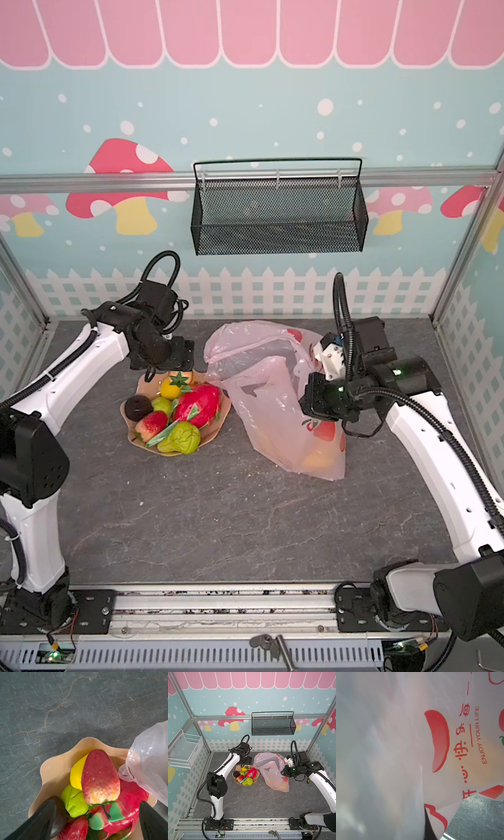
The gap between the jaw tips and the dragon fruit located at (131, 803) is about 3 in.
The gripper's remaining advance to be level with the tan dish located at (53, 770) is 4 in.
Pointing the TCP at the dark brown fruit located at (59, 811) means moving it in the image down.
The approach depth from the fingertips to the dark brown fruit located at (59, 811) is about 2 in.
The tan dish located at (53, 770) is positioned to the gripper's left.
